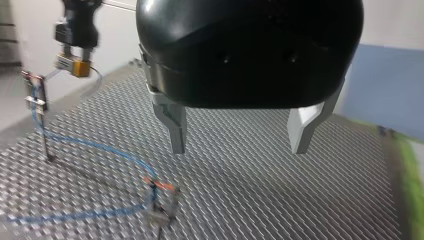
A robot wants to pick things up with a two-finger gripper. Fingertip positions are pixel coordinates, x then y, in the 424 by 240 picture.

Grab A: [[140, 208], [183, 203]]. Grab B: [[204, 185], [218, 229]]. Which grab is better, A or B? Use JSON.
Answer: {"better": "A", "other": "misses"}

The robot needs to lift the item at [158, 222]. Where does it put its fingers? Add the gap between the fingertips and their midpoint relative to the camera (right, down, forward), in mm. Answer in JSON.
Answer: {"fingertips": [[128, 211], [194, 202]], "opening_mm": 75, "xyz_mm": [-59, 87, 343]}

